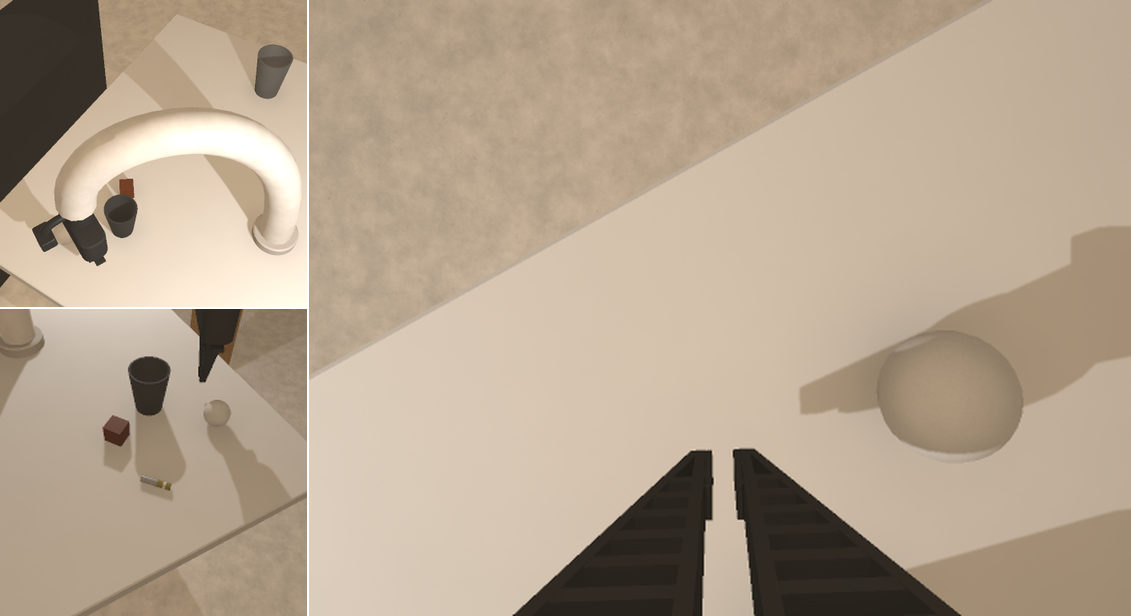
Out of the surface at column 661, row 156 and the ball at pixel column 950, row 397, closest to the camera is the ball at pixel column 950, row 397.
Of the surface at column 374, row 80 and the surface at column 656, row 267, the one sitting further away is the surface at column 374, row 80.
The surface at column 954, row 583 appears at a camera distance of 0.18 m.
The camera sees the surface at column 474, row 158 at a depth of 1.02 m.
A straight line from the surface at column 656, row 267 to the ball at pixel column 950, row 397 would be 0.11 m long.
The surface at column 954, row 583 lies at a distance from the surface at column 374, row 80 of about 1.35 m.
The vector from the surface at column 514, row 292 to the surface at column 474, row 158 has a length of 1.04 m.
